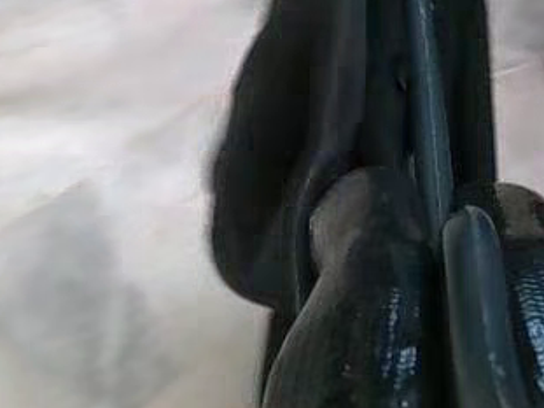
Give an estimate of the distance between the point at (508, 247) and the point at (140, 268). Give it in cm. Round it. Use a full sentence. Between the point at (508, 247) and the point at (140, 268), the distance is 76 centimetres.
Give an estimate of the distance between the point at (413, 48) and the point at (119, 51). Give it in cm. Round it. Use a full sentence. Between the point at (413, 48) and the point at (119, 51), the distance is 81 centimetres.
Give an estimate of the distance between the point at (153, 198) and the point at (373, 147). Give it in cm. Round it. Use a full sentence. Between the point at (153, 198) and the point at (373, 147), the distance is 73 centimetres.
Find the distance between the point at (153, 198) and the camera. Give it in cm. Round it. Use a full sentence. The estimated depth of the point at (153, 198) from the camera is 83 centimetres.
